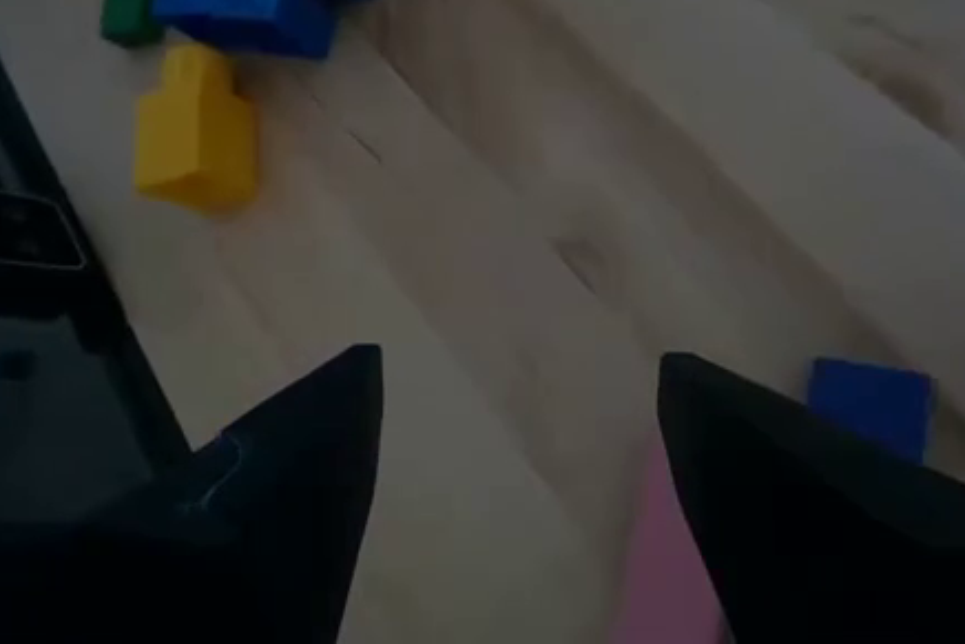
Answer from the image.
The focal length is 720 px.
Looking at this image, is the pink block at (x=662, y=554) placed to the right or the left of the blue block at (x=875, y=399)?
left
Relative to the pink block at (x=662, y=554), is the blue block at (x=875, y=399) up or down in the image?
up
